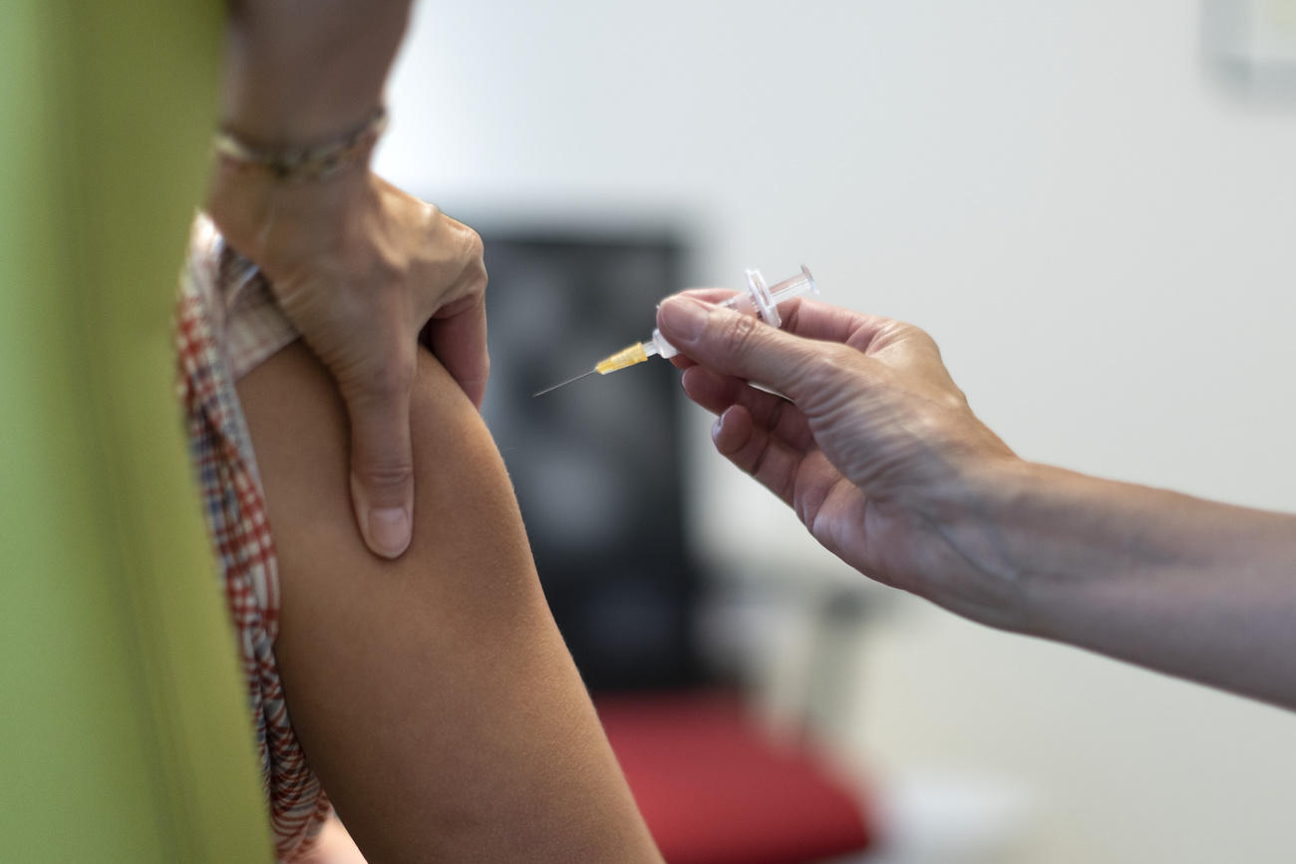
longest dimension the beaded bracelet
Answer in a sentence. The longest visible dimension of the beaded bracelet is 5.0 cm.
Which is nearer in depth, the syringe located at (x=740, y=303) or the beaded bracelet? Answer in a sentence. Between the syringe located at (x=740, y=303) and the beaded bracelet, the lens is nearest to the beaded bracelet.
